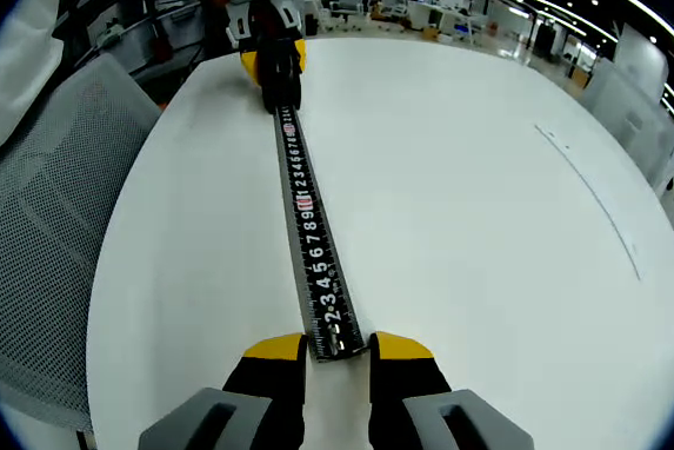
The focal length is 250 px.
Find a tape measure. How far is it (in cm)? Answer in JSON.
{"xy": [337, 339], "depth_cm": 11.5}
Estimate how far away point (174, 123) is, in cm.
28.1
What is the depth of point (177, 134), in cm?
25.6
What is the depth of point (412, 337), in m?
0.122
